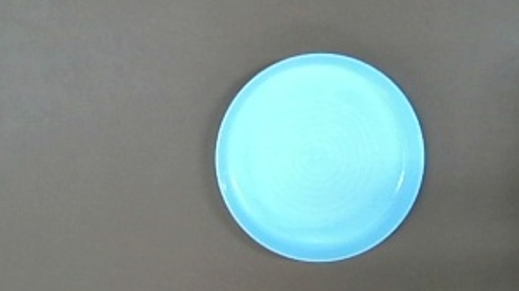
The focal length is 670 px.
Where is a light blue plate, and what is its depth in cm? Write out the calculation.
Pixel: (322, 137)
Edge pixels: (217, 157), (424, 157)
Apparent size = 424 − 217 = 207 px
True size ≈ 18.6 cm
Depth = focal length × true size ÷ apparent size = 670 × 18.6 ÷ 207 = 60.2 cm
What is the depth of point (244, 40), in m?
0.608
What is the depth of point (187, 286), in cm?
62.2
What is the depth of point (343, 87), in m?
0.605
